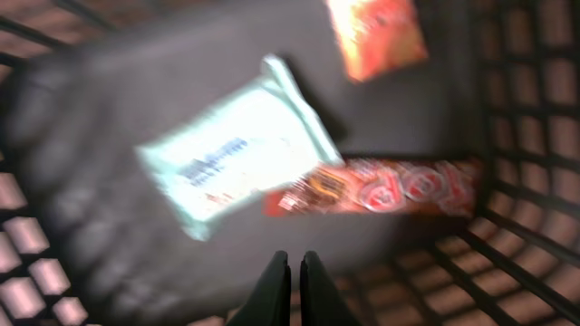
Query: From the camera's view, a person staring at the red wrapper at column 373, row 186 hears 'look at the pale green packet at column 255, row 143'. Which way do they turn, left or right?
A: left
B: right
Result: A: left
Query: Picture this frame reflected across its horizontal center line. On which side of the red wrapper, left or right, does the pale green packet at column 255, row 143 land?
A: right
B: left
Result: B: left
